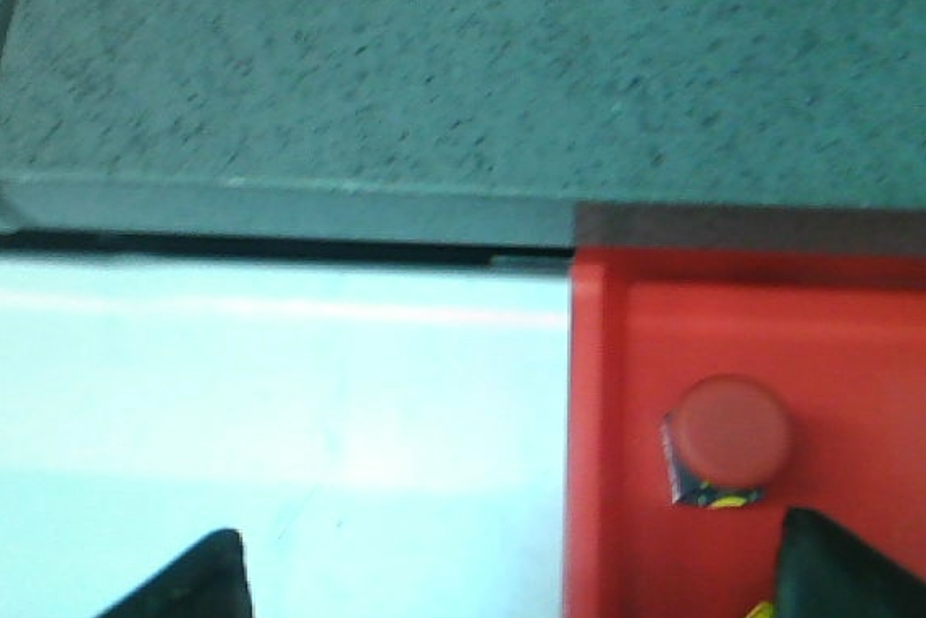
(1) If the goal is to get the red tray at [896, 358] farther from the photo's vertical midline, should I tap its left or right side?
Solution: left
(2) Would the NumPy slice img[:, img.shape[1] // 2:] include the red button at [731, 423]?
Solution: yes
